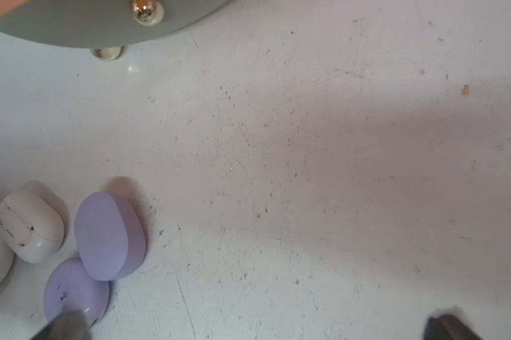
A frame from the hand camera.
### From the camera's perspective, if the gripper moves sideways to knock the gold knob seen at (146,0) aside, is the gripper side closest to the gold knob its left or right?
(A) left
(B) right
A

### If this photo were rotated 90 degrees counterclockwise, would the gold knob end up nearer the bottom or top?
(A) bottom
(B) top
A

### Suppose the robot wants the round lilac case seen at (109,231) dead centre in its view. Should it rotate the camera left or right?
(A) right
(B) left
B

